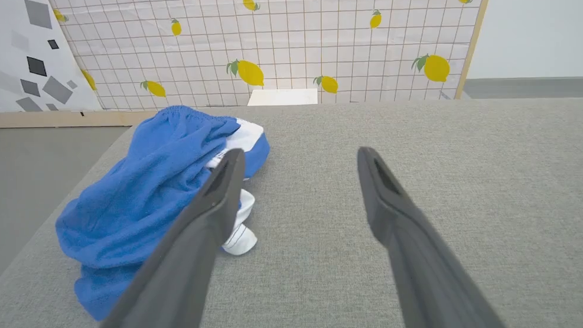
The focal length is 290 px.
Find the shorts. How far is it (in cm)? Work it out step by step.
Position in the image: (148, 201)
Edges: (79, 262), (230, 117)
Apparent size = √((230 - 79)² + (262 - 117)²) = 209 px
True size ≈ 17.5 cm
Distance from the camera = focal length × true size / apparent size = 290 × 17.5 / 209 = 24.3 cm
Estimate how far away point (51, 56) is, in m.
0.94
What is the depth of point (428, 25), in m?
0.82
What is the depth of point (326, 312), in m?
0.20
